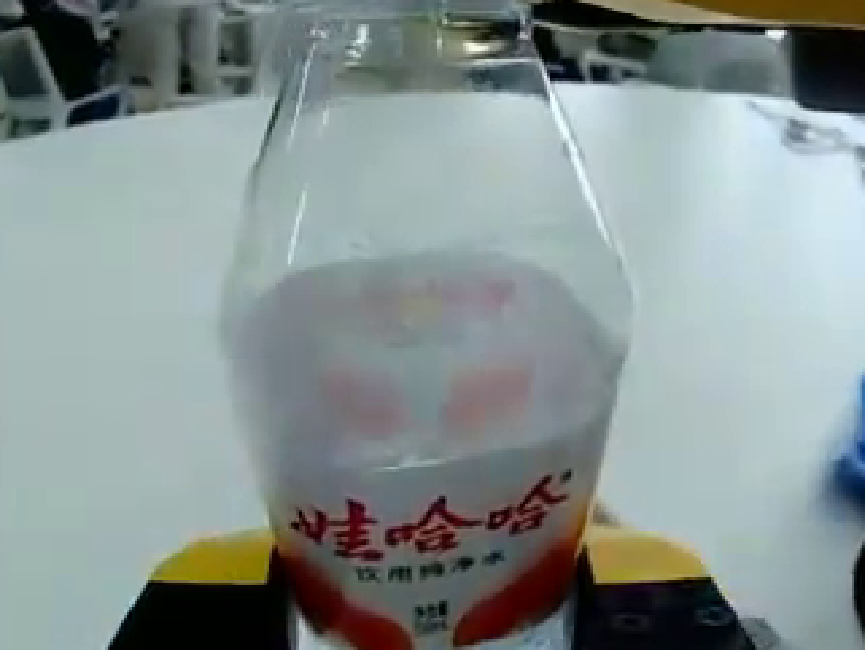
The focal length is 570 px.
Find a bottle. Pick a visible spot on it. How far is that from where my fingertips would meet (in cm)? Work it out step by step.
Where the fingertips would meet: at (401, 512), depth ≈ 12.4 cm
Bottle: at (424, 287), depth ≈ 6.6 cm
Forward = object depth − fingertip depth = 6.6 − 12.4 = -5.8 cm
Right of the fingertips ≈ 0.4 cm
Down from the fingertips ≈ -5.1 cm
Total distance = √(forward² + right² + down²) = √((-5.8)² + 0.4² + (-5.1)²) = 7.7 cm
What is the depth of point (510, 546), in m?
0.08
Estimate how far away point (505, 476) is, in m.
0.07
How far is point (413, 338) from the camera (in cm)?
6.7
